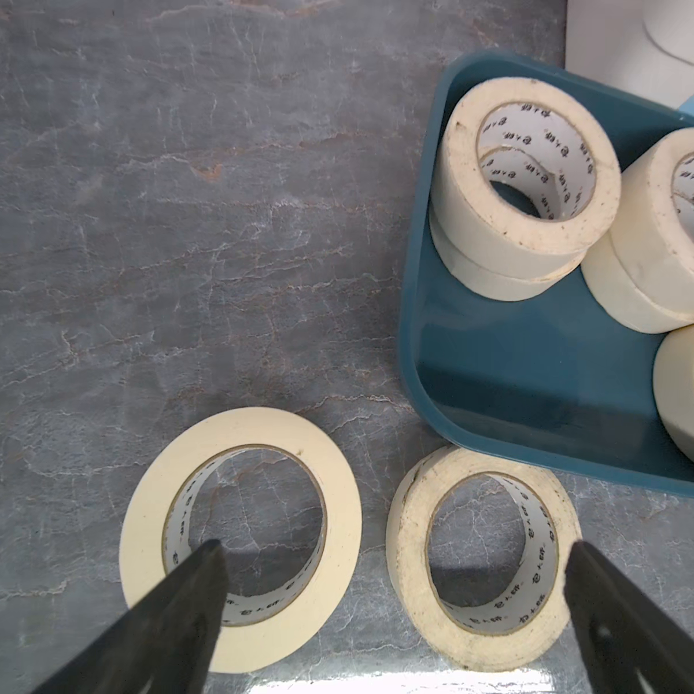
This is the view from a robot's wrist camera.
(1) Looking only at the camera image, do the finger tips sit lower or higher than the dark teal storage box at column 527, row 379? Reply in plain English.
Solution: In the camera image, the finger tips appear lower than the dark teal storage box at column 527, row 379.
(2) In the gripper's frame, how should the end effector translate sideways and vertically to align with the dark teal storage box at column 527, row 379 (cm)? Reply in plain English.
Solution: To line the gripper up with the dark teal storage box at column 527, row 379 in its own frame, it should move 9.9 centimetres right and 6.3 centimetres down.
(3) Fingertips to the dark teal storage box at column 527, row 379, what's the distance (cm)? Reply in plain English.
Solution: Right now, the dark teal storage box is 21.4 centimetres from the gripper tips.
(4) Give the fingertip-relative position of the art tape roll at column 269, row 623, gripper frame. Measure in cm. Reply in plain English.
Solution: Seen from the gripper's frame, the fingertips reach the art tape roll at column 269, row 623 by moving 6.1 centimetres left, 11.3 centimetres down and 4.9 centimetres forward.
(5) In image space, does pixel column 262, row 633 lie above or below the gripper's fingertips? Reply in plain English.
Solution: Pixel column 262, row 633 appears below the gripper's fingertips in the photo.
